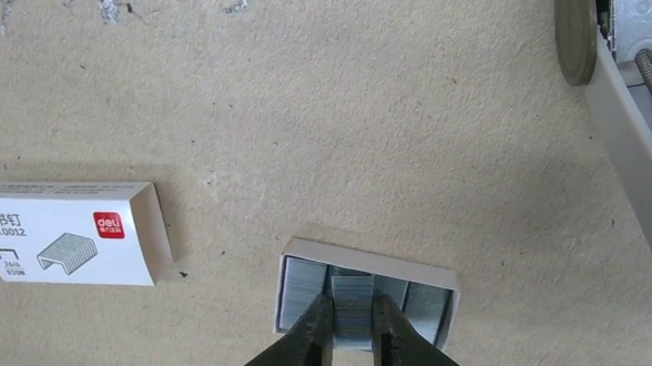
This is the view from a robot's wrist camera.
- the small white staple box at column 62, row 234 side relative to gripper (left/right): Left.
